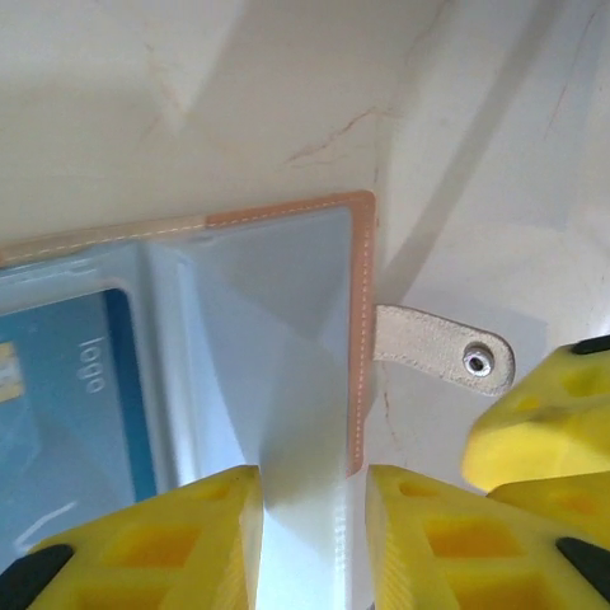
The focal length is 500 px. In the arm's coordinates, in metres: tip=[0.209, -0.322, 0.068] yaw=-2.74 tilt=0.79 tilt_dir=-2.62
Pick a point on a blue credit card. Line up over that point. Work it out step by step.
Blue credit card: pixel (19, 394)
Where the gripper would land: (201, 413)
Error right in the picture ≈ -0.035 m
Error up in the picture ≈ 0.019 m
Picture right, in the arm's axes = (cos(yaw), sin(yaw)) = (cos(-2.74), sin(-2.74)) = (-0.920, -0.391)
Picture up, in the arm's axes = (-sin(yaw), cos(yaw)) = (0.391, -0.920)
Move = error right · picture right + error up · picture up = -0.035 · (-0.920, -0.391) + 0.019 · (0.391, -0.920) = (0.040, -0.004) m
Target = tip + move = (0.209, -0.322) + (0.040, -0.004) = (0.249, -0.326) m
Distance to move = √(0.040² + (-0.004)²) = 0.040 m
Lined up before the move (within 0.02 m)? 0.040 ≥ 0.02, so no
